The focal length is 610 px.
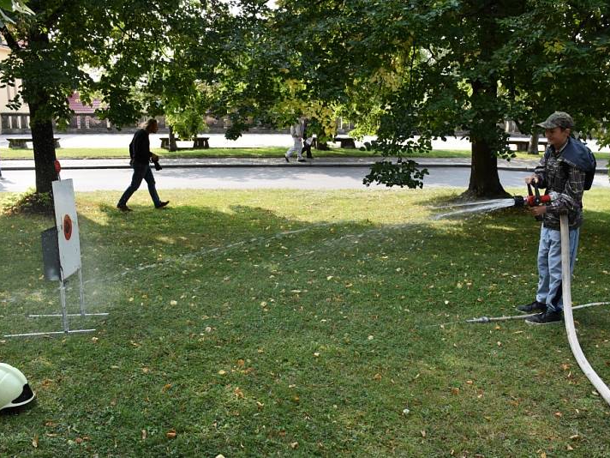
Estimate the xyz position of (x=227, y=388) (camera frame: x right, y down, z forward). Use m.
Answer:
(-0.61, 1.25, 4.82)

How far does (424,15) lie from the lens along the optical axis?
8.23 metres

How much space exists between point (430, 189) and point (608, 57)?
849cm

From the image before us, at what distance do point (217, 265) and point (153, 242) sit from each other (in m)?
1.94

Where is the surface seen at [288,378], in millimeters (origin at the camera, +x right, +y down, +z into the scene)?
(-136, 1215, 4990)

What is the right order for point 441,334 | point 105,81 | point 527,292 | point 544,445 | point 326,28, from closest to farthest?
point 544,445, point 441,334, point 527,292, point 326,28, point 105,81

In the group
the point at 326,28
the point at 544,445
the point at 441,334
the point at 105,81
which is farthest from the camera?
the point at 105,81

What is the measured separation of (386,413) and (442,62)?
22.3 feet

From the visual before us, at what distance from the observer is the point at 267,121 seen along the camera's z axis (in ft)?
30.8

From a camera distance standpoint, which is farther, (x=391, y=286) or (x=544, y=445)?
(x=391, y=286)

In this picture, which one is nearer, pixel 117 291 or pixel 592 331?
pixel 592 331

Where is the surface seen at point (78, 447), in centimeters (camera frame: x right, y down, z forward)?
(-147, 142, 401)

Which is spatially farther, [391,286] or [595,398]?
[391,286]

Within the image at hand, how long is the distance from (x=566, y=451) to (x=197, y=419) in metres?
2.51

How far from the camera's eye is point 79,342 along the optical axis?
5691 millimetres

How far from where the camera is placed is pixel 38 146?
12.0 meters

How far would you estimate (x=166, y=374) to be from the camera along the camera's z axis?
5.05m

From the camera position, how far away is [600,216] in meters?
12.5

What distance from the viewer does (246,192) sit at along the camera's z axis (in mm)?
15747

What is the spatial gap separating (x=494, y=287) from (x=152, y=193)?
7.78m

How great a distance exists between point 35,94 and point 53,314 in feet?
15.8

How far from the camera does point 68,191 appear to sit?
19.1 feet

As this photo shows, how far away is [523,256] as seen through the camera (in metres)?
8.91
